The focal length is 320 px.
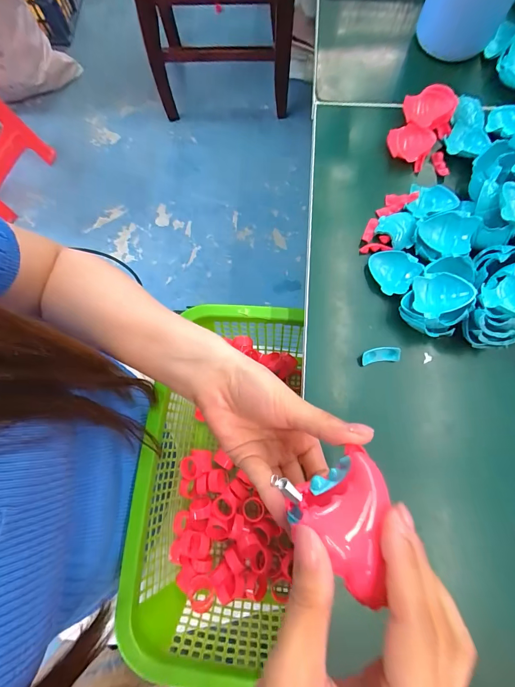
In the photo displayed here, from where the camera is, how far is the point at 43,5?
1282mm

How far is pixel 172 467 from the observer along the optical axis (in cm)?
36.7

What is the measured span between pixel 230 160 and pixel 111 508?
1.258 metres

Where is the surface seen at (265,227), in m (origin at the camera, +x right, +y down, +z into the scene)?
(0.030, -0.422, 1.171)

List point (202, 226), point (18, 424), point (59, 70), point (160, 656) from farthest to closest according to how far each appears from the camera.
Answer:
point (59, 70), point (202, 226), point (160, 656), point (18, 424)

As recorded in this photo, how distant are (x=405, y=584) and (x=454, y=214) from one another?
285 mm

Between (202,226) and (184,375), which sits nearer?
(184,375)

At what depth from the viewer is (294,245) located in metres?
1.145

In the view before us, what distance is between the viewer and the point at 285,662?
5.09 inches

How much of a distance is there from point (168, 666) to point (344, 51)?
752 millimetres

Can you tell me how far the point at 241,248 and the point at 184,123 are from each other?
61.4cm

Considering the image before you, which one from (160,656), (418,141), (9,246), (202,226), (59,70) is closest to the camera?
(9,246)

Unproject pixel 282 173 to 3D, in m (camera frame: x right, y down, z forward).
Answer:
(0.098, -0.658, 1.242)

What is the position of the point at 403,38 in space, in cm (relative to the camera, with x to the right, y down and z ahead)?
(20.2, -42.3, 44.6)

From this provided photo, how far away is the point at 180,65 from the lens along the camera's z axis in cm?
115.0

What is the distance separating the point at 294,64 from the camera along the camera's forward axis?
1.350 m

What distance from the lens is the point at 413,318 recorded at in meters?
0.271

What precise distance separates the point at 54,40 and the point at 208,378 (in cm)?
194.6

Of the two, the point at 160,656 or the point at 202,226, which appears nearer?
the point at 160,656

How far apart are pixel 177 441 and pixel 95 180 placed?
4.598 ft

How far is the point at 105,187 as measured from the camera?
1.348 m

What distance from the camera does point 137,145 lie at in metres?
1.303

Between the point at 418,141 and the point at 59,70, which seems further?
the point at 59,70
